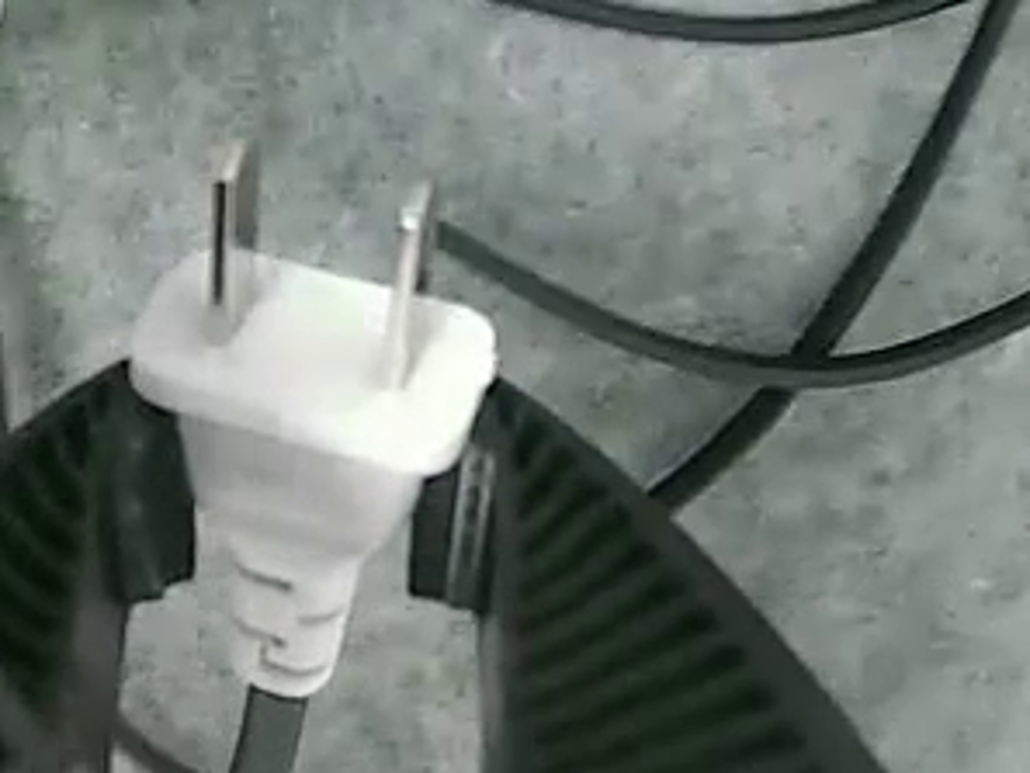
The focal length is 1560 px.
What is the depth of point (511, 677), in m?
0.094
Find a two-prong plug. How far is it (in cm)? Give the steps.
Position in the image: (303, 369)
Endpoints: (135, 333), (422, 480)
Size in pixels = √((422 − 135)² + (480 − 333)²) = 322 px
True size ≈ 2.3 cm
Distance from the camera = focal length × true size / size in pixels = 1560 × 2.3 / 322 = 11.1 cm
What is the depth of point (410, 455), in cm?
10.5
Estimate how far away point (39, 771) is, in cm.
8.4
